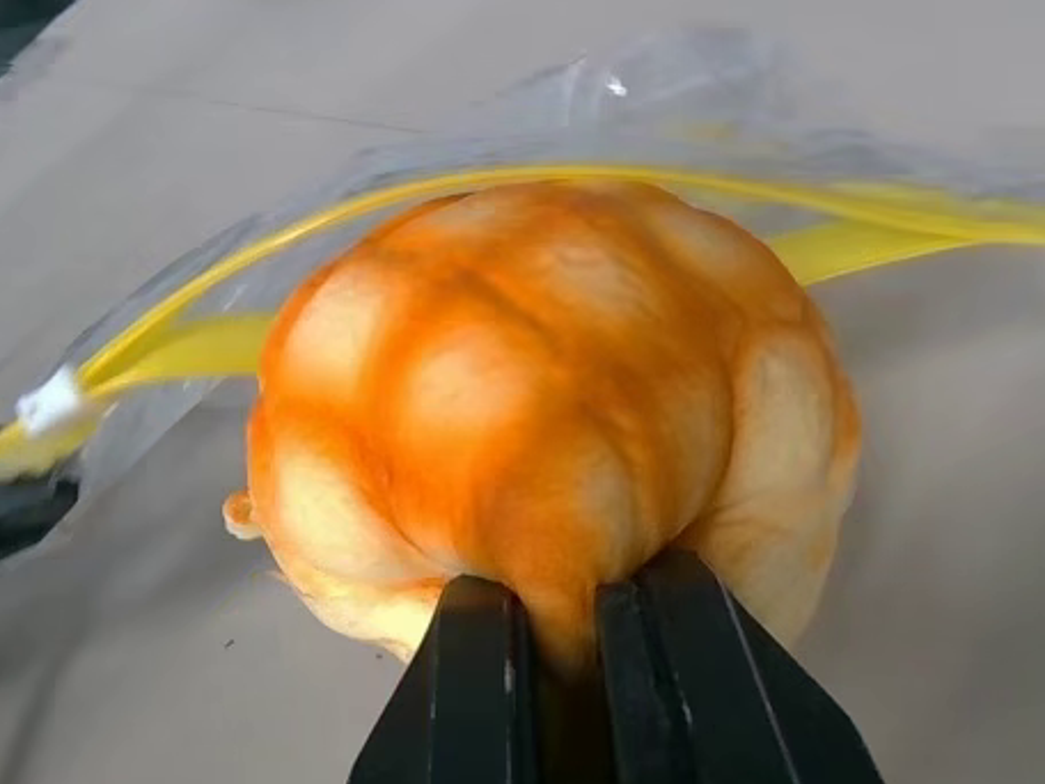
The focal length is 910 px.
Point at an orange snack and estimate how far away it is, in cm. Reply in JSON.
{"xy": [541, 402], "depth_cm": 7.6}
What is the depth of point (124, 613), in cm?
22.8
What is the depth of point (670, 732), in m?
0.07
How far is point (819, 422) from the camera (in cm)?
9.4
